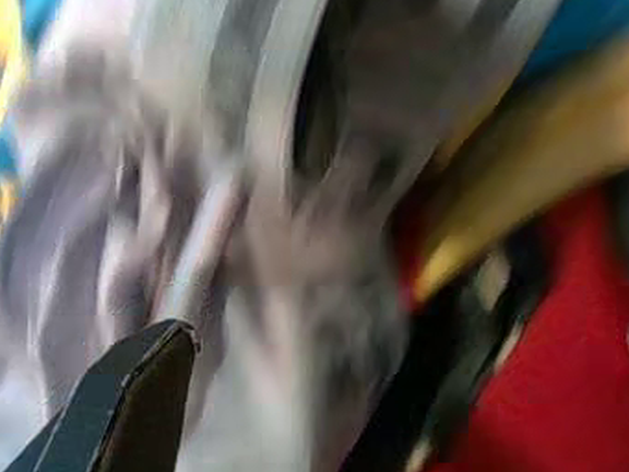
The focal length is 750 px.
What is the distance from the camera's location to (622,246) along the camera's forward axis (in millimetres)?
137

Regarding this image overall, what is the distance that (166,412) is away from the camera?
9.8cm

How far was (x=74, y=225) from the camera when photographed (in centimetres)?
18.2

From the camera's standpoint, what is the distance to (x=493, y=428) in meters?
0.15

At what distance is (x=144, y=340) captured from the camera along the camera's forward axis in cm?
9.9

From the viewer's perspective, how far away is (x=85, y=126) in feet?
0.58

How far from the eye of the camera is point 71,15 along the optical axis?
6.78 inches

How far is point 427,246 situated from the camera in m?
0.18

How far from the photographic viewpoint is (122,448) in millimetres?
82
